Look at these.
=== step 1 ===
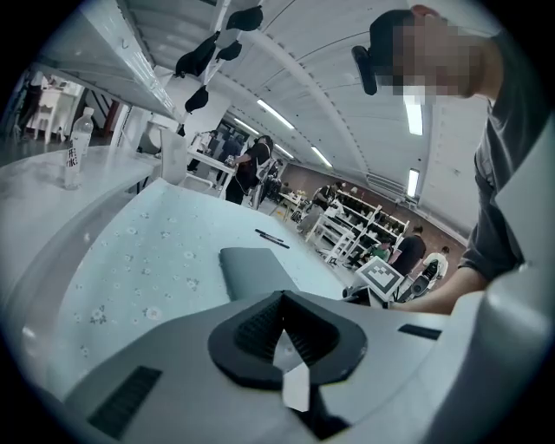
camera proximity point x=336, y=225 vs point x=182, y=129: point x=182, y=129
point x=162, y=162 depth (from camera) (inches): 25
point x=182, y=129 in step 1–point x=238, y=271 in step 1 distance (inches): 54
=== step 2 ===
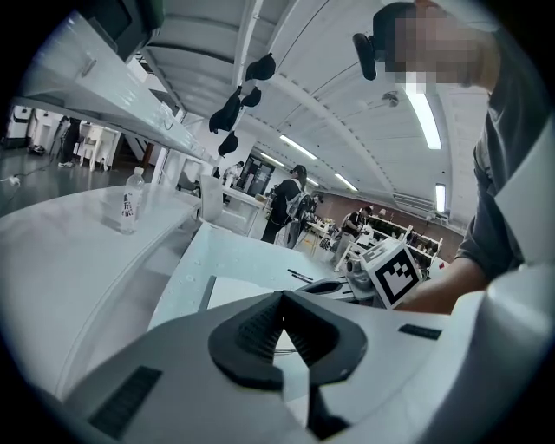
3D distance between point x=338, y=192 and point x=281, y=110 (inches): 126
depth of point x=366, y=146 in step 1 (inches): 100
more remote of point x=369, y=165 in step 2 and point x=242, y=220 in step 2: point x=369, y=165 in step 2
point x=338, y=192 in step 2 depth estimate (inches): 174
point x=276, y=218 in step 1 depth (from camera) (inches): 34
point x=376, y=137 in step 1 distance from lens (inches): 81
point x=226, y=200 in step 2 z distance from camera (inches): 165
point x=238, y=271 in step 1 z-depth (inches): 11
